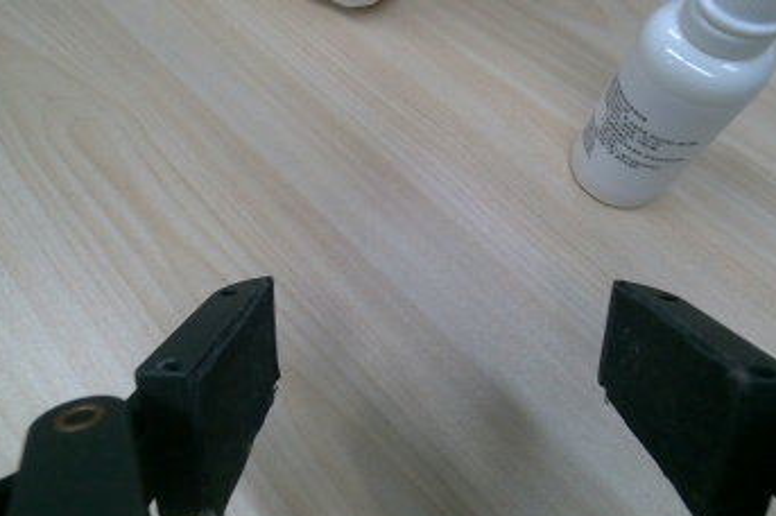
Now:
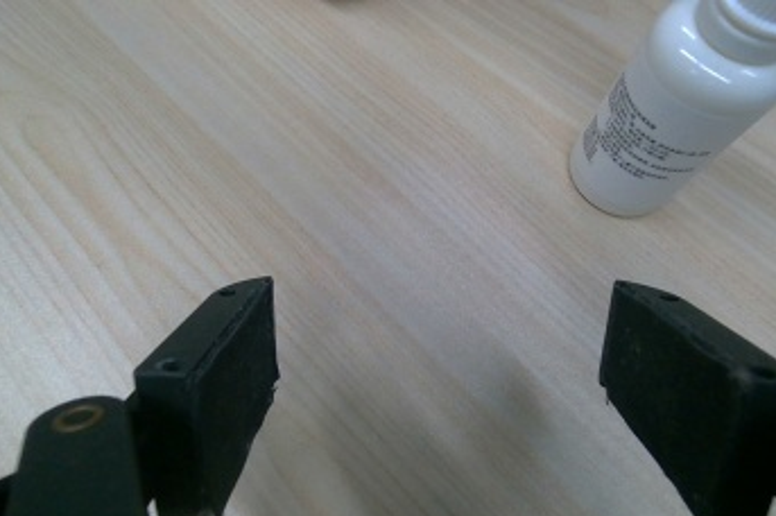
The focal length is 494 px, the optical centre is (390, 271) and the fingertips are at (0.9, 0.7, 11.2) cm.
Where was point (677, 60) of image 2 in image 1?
[664, 58]
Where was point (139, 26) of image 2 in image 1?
[174, 38]
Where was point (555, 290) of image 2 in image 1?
[558, 274]
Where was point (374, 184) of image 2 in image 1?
[389, 178]
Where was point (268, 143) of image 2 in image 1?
[291, 142]
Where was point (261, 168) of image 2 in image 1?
[285, 164]
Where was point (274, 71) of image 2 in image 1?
[297, 78]
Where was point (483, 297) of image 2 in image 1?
[490, 280]
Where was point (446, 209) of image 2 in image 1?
[456, 201]
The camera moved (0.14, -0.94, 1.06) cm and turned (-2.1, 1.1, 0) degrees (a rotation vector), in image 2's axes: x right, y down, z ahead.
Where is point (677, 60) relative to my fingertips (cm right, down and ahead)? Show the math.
Same point in image 1: (664, 58)
Lens distortion: small
With the camera's turn undone = (664, 58) rotated by (2.1, -1.1, 0) degrees = (656, 39)
Shift in x = 656 − 677 = -21 px
Pixels from centre = 656 − 390 = 266 px
Depth = (focal length × move right − pixels from centre × move ahead) ÷ shift = (494 × 0.14 − 266 × 1.06) ÷ (-21) = (69.16 − 281.96) ÷ (-21) = -212.8 ÷ (-21) = 10.1 cm
Right of the camera = (x − centre x) × depth ÷ focal length = (677 − 390) × 10.1 ÷ 494 = 5.9 cm
Down from the camera = (y − centre y) × depth ÷ focal length = (60 − 271) × 10.1 ÷ 494 = -4.3 cm
From the fingertips = (right, down, depth) − fingertips = (5.9, -4.3, 10.1) − (0.9, 0.7, 11.2) = (5.0, -5.0, -1.1) cm
Would the fingertips close on that exact spot? no
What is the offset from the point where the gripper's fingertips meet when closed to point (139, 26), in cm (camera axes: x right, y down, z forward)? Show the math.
Same point in image 1: (174, 38)
Lens distortion: small
With the camera's turn undone = (174, 38) rotated by (2.1, -1.1, 0) degrees = (158, 13)
Shift in x = 158 − 139 = 19 px
Pixels from centre = 158 − 390 = -232 px
Depth = (focal length × move right − pixels from centre × move ahead) ÷ shift = (494 × 0.14 − (-232) × 1.06) ÷ 19 = (69.16 − (-245.92)) ÷ 19 = 315.08 ÷ 19 = 16.6 cm
Right of the camera ≈ -8.6 cm
Down from the camera ≈ -8.3 cm
From the fingertips = (right, down, depth) − fingertips = (-8.6, -8.3, 16.6) − (0.9, 0.7, 11.2) = (-9.5, -9.0, 5.4) cm
Would the fingertips close on that exact spot? no
